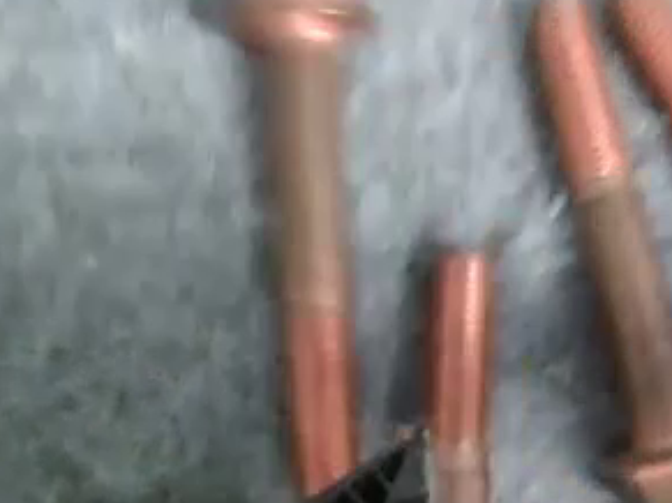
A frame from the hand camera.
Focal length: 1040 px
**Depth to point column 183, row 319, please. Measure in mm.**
Approximately 146 mm.

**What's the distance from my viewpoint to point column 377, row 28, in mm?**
Roughly 156 mm.

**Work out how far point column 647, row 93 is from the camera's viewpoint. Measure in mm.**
Close to 154 mm.

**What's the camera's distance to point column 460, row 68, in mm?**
About 155 mm from the camera.

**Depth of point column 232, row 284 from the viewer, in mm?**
About 147 mm.

